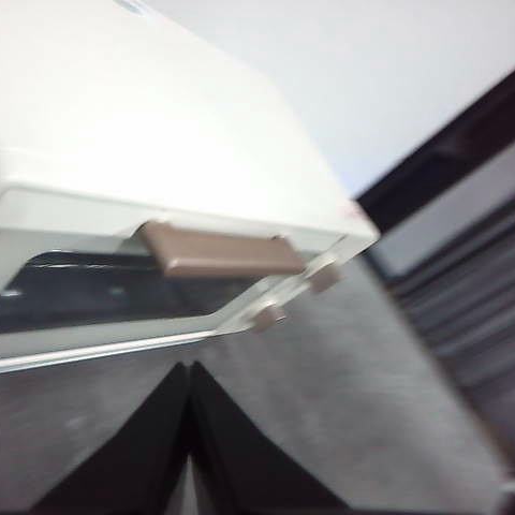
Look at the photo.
Question: Required end-effector translation to the cream toaster oven at pixel x=75, y=185?
Answer: 1.8 inches left, then 1.2 inches up, then 3.4 inches forward.

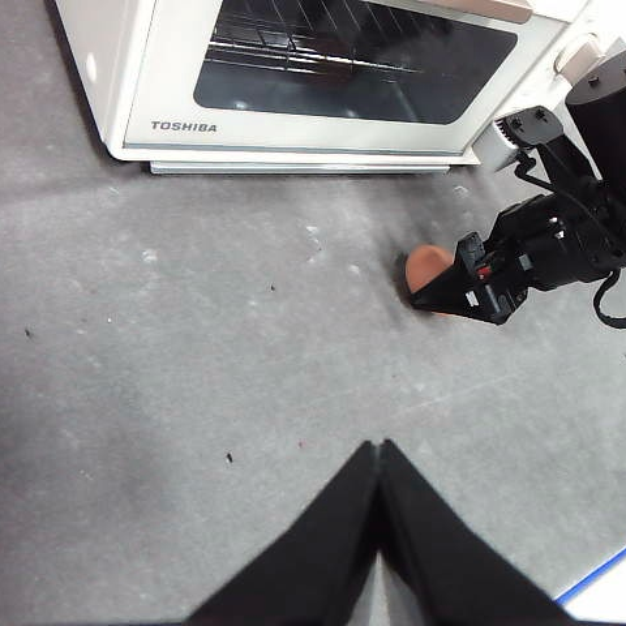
Question: Required end-effector translation to the cream toaster oven at pixel x=202, y=85?
Answer: 4.0 inches left, then 2.9 inches up, then 10.4 inches forward.

